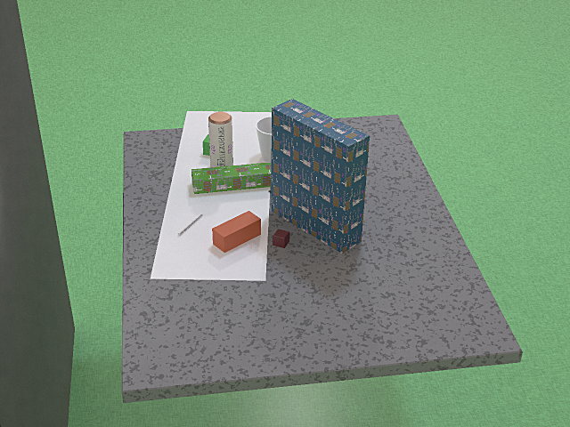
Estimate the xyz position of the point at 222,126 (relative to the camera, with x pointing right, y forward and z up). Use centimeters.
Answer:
(-14.0, 191.5, 19.3)

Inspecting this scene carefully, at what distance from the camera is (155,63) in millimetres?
3928

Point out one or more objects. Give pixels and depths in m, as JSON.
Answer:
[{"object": "box", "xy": [232, 178], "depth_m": 1.908}]

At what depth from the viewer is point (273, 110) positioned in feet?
5.629

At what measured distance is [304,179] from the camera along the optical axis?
5.692ft

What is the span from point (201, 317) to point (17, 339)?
356 mm

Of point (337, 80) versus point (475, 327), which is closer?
point (475, 327)

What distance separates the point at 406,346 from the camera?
60.22 inches

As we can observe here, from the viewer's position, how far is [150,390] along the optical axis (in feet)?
4.731

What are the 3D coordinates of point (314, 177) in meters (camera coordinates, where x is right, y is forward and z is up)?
(0.059, 1.708, 0.071)

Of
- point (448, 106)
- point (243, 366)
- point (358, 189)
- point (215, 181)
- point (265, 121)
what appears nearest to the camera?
point (243, 366)

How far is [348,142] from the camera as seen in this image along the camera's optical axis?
1.609 m

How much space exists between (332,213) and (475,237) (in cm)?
128.6

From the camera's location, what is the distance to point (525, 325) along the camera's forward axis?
2.527 meters

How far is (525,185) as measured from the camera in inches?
123.46

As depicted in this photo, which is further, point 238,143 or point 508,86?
point 508,86

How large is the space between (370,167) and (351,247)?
316mm

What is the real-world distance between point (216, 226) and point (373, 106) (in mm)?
1994
